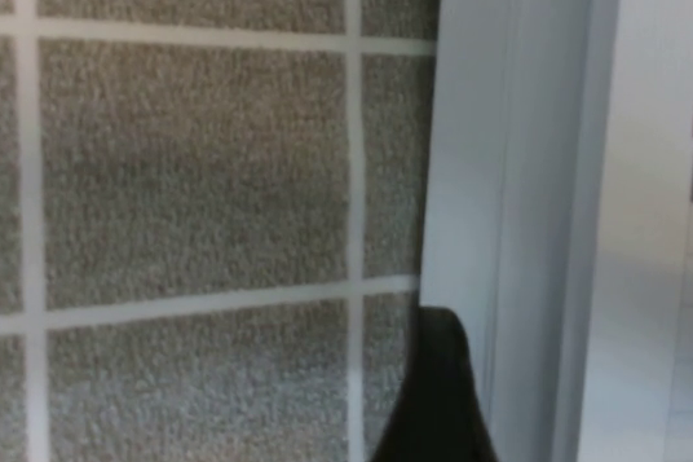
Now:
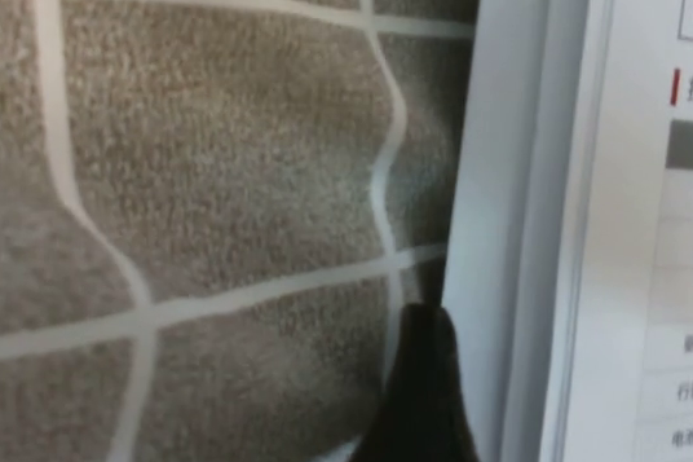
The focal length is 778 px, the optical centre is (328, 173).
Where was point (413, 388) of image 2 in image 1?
on the gripper
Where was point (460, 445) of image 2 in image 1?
on the gripper
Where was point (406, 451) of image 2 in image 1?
on the gripper
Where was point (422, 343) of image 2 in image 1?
on the gripper
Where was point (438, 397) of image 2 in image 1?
on the gripper
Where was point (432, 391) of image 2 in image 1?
on the gripper
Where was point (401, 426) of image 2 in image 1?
on the gripper
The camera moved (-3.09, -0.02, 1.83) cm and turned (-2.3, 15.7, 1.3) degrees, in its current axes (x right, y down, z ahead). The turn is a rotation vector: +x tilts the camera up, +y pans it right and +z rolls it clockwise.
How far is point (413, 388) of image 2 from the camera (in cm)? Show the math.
Same point in image 1: it moves with the camera, so can't triangulate
Depth ≈ 8.8 cm
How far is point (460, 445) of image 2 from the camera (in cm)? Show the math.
Same point in image 1: it moves with the camera, so can't triangulate
Depth ≈ 7.8 cm
